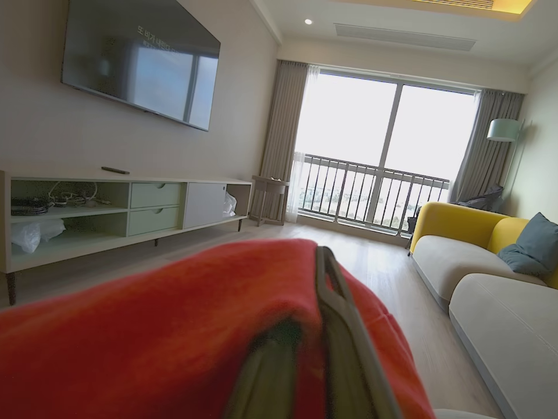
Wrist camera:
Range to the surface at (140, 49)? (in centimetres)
162.4 centimetres

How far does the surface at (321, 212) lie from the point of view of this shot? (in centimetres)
372.2 centimetres

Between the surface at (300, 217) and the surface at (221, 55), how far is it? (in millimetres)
2010 millimetres

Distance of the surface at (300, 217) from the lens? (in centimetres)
369.0 centimetres

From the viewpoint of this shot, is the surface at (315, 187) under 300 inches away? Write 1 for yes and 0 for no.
1

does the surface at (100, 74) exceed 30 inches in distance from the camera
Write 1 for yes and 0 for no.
1

